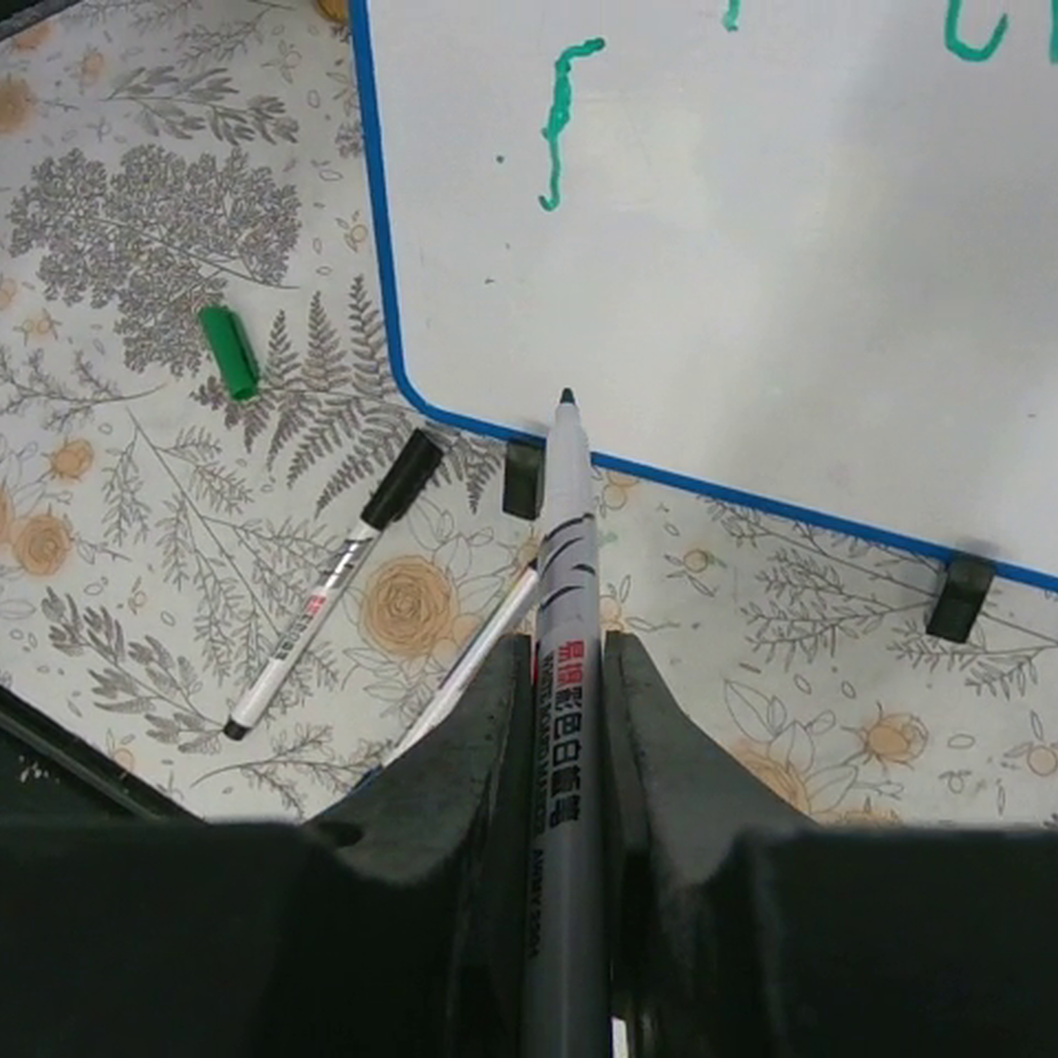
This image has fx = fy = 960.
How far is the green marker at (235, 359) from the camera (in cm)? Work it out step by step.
Physical size ≈ 4.2 cm
Edge pixels: (214, 307), (251, 397)
Size in pixels = √((251 − 214)² + (397 − 307)²) = 97 px
Distance = focal length × physical size / size in pixels = 960 × 4.2 / 97 = 41.6 cm
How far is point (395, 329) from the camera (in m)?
0.336
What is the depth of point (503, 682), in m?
0.119
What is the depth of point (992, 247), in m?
0.244
